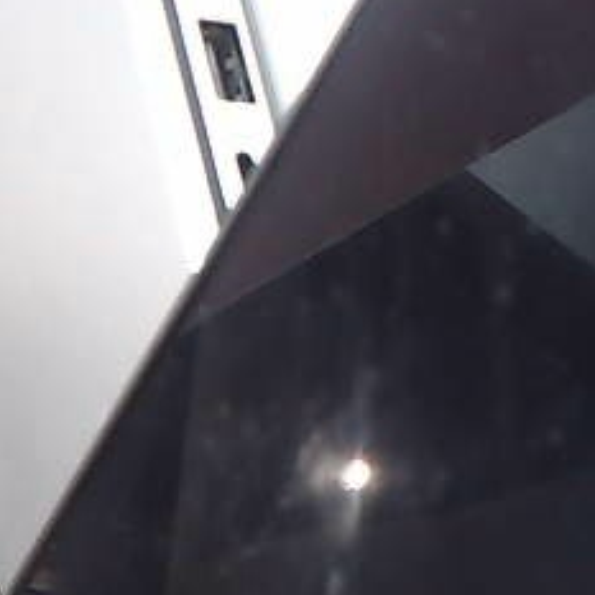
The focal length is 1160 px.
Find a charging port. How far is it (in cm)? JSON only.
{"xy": [225, 60], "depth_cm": 16.8}
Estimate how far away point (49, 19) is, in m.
0.188
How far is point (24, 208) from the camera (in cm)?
21.2
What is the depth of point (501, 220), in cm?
10.0
